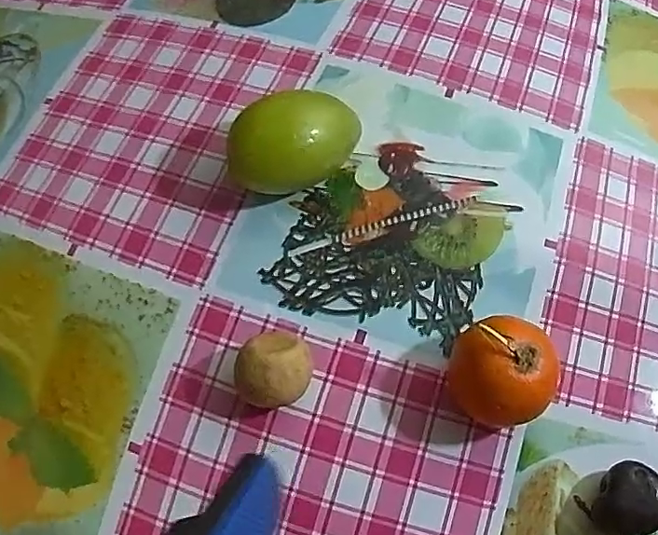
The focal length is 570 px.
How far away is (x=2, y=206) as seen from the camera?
0.231 m

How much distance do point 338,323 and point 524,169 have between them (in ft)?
0.340

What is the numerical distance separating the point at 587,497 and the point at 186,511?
14.0cm

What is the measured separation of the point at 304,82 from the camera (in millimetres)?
252

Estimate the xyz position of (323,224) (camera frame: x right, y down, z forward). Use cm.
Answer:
(-0.2, -1.7, 22.2)

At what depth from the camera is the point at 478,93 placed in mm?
247

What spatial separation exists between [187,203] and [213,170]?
0.018m

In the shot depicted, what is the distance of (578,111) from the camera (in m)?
0.243

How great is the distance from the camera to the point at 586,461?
18.0cm

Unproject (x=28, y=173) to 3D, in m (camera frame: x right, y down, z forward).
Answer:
(-0.142, -0.044, 0.238)

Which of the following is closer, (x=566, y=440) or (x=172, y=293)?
(x=566, y=440)

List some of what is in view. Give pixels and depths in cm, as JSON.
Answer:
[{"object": "checked tablecloth", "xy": [385, 505], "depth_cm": 17.8}, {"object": "dark plum", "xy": [632, 498], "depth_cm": 15.7}, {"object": "tangerine", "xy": [503, 370], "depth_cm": 16.5}, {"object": "small brown fruit", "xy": [273, 370], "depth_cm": 17.7}, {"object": "green fruit", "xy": [294, 142], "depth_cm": 20.0}]

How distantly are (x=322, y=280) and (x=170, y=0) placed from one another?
0.602ft

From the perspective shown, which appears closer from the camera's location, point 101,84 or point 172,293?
point 172,293

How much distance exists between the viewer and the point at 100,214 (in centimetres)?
22.7

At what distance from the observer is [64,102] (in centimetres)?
25.4

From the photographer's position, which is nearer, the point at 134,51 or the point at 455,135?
the point at 455,135

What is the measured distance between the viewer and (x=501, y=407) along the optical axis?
0.167 metres
